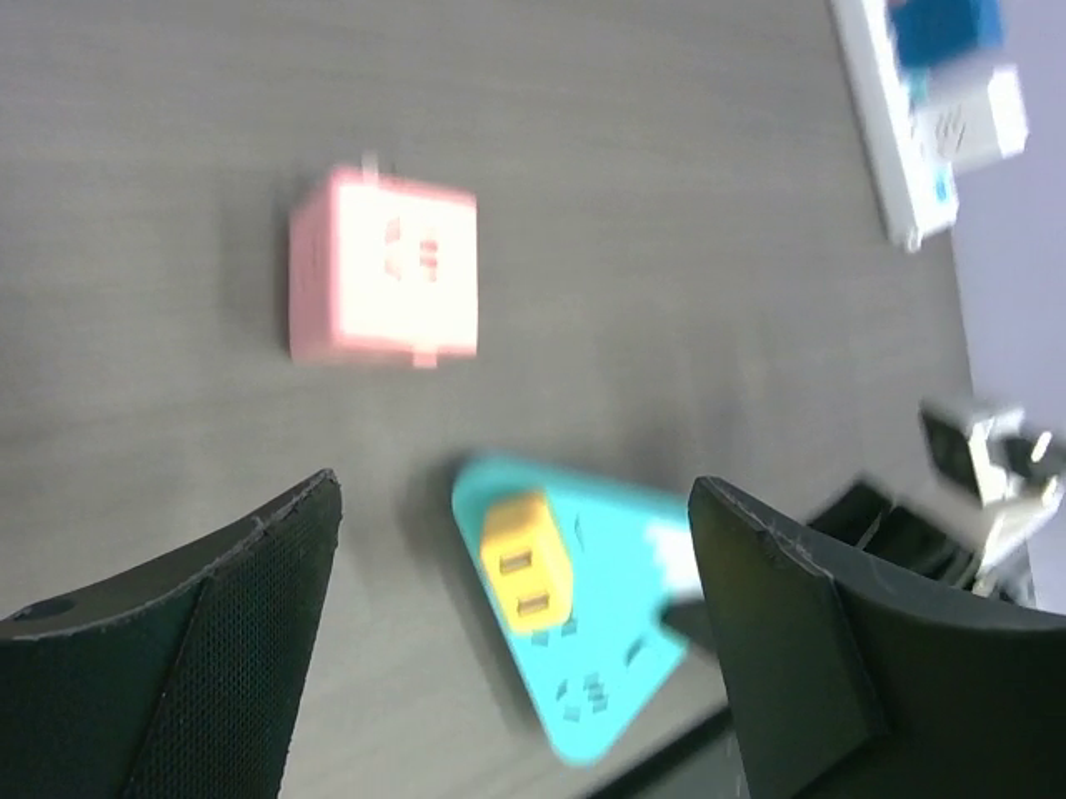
Considering the location of the pink cube at <383, 245>, what displacement along the camera's left/right, up/down and forward/back would the small yellow cube at <527, 565> need to reach it? (Unit: millimeters) Positive means right and up and forward. (-52, +117, -7)
Is the small yellow cube at <527, 565> slimmer than 20 millimetres? No
